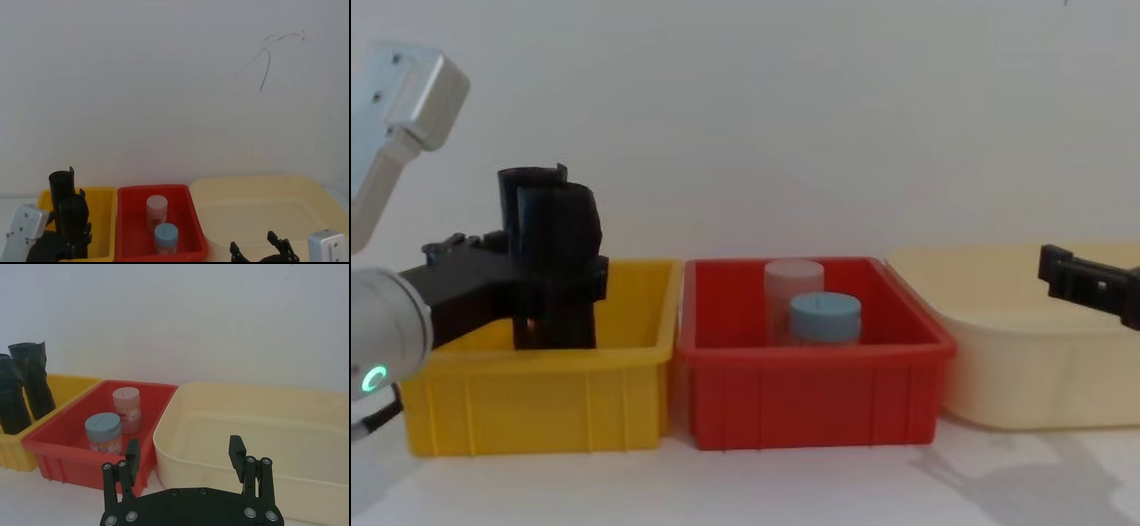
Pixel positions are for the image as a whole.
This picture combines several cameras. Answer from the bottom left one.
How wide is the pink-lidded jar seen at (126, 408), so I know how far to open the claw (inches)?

1.8 inches

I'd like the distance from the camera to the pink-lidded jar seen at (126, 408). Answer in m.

0.386 meters

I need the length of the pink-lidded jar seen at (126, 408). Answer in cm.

8.9 centimeters

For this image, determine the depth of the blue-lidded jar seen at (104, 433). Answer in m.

0.297 meters

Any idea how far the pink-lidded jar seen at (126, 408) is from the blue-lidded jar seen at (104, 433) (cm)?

9.5 centimeters

